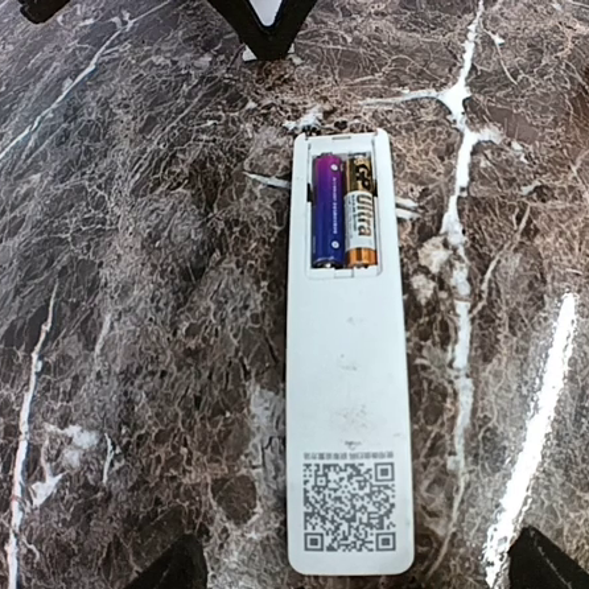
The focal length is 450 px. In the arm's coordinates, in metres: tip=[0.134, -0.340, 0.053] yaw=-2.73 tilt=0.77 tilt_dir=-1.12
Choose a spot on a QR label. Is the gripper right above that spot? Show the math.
QR label: pixel (350, 495)
Spot straight below the gripper: (362, 545)
Offset right in the picture ≈ -0.003 m
Offset up in the picture ≈ 0.013 m
Picture right, in the arm's axes = (cos(yaw), sin(yaw)) = (cos(-2.73), sin(-2.73)) = (-0.916, -0.400)
Picture up, in the arm's axes = (-sin(yaw), cos(yaw)) = (0.400, -0.916)
Move = offset right · picture right + offset up · picture up = -0.003 · (-0.916, -0.400) + 0.013 · (0.400, -0.916) = (0.008, -0.011) m
Target = tip + move = (0.134, -0.340) + (0.008, -0.011) = (0.142, -0.351) m
Length of the move = √(0.008² + (-0.011)²) = 0.014 m
Lined up (within 0.02 m)? 0.014 < 0.02, so yes
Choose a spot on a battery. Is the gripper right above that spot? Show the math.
Battery: pixel (362, 250)
Spot straight below the gripper: (362, 545)
Offset right in the picture ≈ 0.001 m
Offset up in the picture ≈ 0.088 m
Picture right, in the arm's axes = (cos(yaw), sin(yaw)) = (cos(-2.73), sin(-2.73)) = (-0.916, -0.400)
Picture up, in the arm's axes = (-sin(yaw), cos(yaw)) = (0.400, -0.916)
Move = offset right · picture right + offset up · picture up = 0.001 · (-0.916, -0.400) + 0.088 · (0.400, -0.916) = (0.034, -0.081) m
Target = tip + move = (0.134, -0.340) + (0.034, -0.081) = (0.168, -0.421) m
Length of the move = √(0.034² + (-0.081)²) = 0.088 m
Lined up (within 0.02 m)? 0.088 ≥ 0.02, so no
